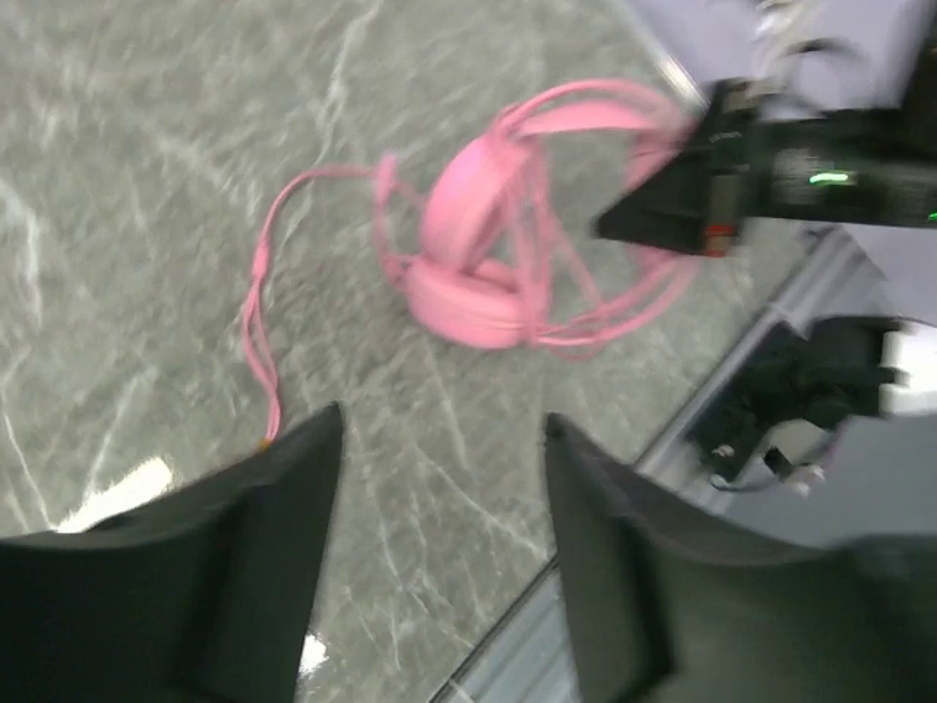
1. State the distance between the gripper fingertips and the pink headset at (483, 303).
10.0 in
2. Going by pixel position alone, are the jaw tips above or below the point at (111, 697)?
above
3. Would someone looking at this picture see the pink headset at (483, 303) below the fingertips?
no
